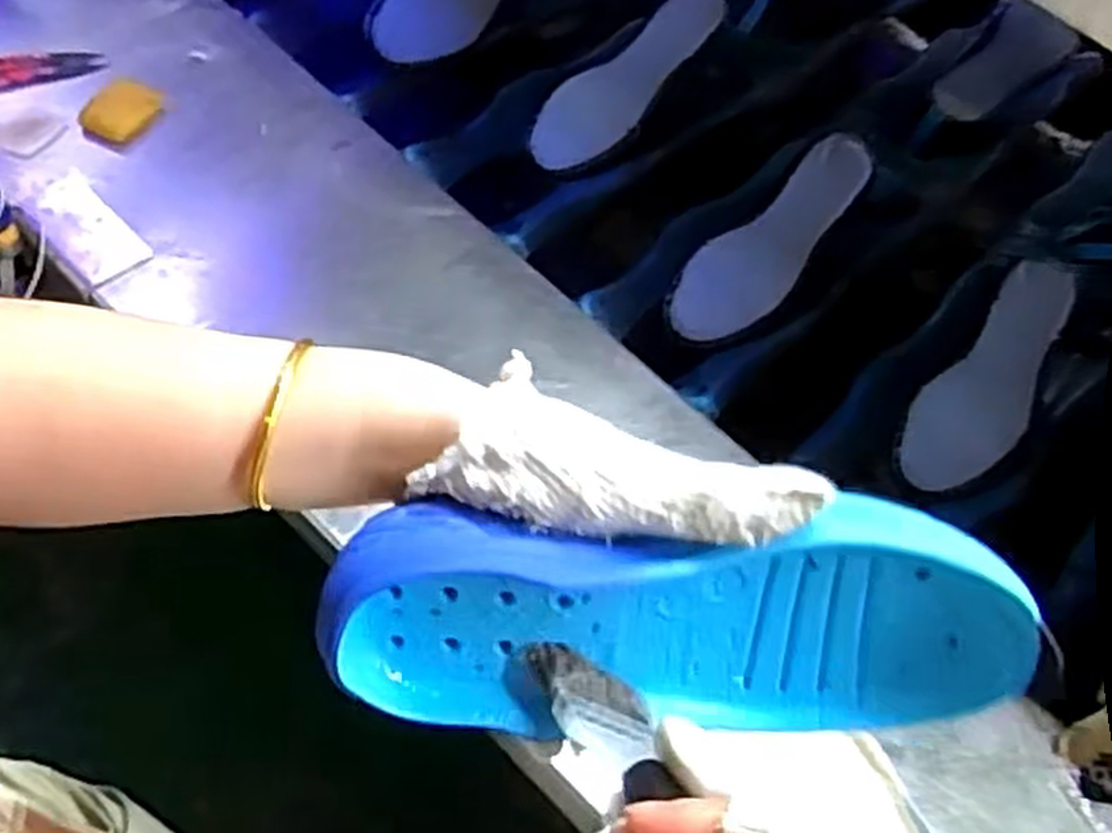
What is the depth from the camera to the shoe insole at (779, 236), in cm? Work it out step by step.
Edge pixels: (677, 332), (872, 158)
Actual size parallel to the image plane ≈ 20.0 cm
Size in pixels = √((872 - 677)² + (332 - 158)²) = 261 px
Focal length ≈ 1000 px
Depth = focal length · actual size / size in pixels = 1000 · 20.0 / 261 = 76.6 cm
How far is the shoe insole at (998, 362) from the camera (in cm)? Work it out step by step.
Edge pixels: (1075, 277), (914, 487)
Actual size parallel to the image plane ≈ 19.3 cm
Size in pixels = √((1075 - 914)² + (487 - 277)²) = 265 px
Depth = focal length · actual size / size in pixels = 1000 · 19.3 / 265 = 72.8 cm
